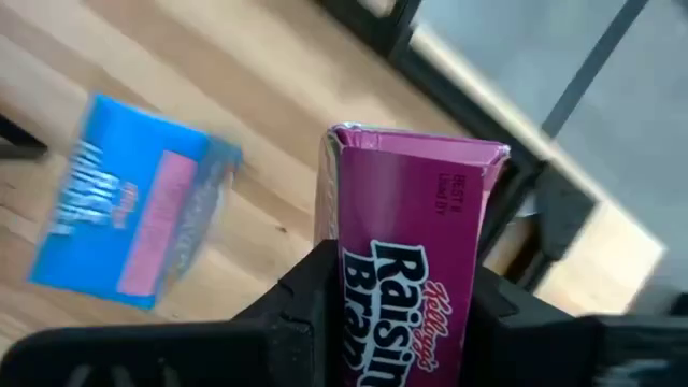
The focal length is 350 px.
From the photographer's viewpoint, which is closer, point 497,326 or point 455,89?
point 497,326

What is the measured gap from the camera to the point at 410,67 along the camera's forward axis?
10.04 inches

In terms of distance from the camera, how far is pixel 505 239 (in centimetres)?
28.8

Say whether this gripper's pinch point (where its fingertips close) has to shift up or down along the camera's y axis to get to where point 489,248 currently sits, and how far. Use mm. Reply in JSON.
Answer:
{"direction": "down", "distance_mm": 25}

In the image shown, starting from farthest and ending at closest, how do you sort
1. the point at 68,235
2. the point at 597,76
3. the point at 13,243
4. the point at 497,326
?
the point at 597,76 → the point at 13,243 → the point at 68,235 → the point at 497,326

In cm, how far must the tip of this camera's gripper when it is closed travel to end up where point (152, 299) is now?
8.9

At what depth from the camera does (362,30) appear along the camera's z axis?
0.25 meters

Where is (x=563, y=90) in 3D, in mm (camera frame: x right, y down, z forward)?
(727, -355, 1180)

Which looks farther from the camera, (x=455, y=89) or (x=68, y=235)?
(x=455, y=89)

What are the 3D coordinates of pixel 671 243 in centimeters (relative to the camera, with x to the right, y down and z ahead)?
(126.7, 19.0, 136.6)

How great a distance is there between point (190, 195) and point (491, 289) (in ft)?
0.36

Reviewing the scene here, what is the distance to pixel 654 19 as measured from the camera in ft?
4.12

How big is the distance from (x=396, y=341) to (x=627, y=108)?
5.205 ft

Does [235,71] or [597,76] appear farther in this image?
[597,76]

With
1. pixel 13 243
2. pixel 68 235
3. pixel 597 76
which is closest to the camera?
pixel 68 235

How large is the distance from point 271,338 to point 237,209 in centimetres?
22.9

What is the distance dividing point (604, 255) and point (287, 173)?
292mm

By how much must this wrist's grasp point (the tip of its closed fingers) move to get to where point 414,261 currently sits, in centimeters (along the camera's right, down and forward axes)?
(0.2, -0.6, -4.3)

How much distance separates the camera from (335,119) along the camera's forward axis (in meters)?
0.26

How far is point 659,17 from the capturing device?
125.8 cm

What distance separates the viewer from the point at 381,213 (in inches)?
2.60

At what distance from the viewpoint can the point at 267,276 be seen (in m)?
0.26

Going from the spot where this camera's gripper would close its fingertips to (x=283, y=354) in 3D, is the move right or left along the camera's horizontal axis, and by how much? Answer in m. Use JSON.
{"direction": "left", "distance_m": 0.018}

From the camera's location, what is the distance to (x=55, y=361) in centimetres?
3.8

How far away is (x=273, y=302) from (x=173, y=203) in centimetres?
8.3

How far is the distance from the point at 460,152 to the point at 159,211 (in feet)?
0.36

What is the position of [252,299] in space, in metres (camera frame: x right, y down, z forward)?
(-0.073, 0.078, 0.261)
